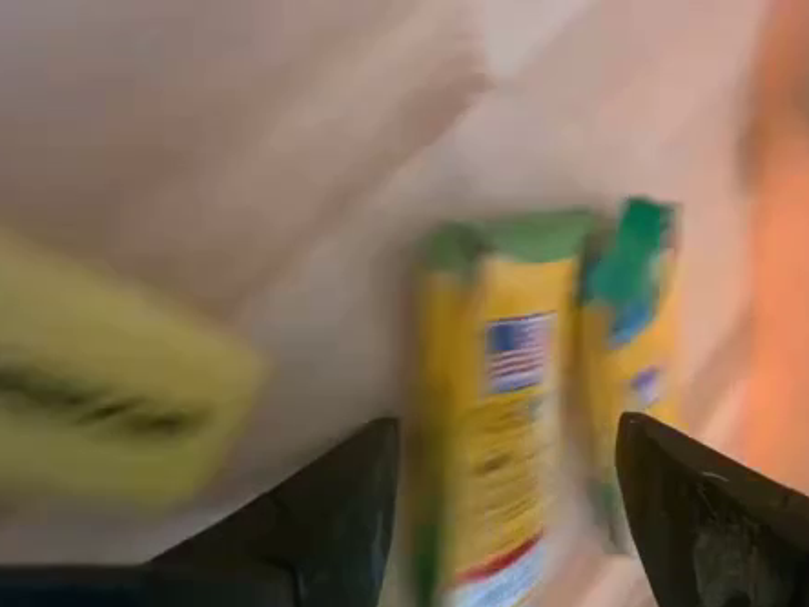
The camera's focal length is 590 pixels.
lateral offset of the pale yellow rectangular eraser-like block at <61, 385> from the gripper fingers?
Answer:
Roughly 51 mm left for the pale yellow rectangular eraser-like block at <61, 385>.
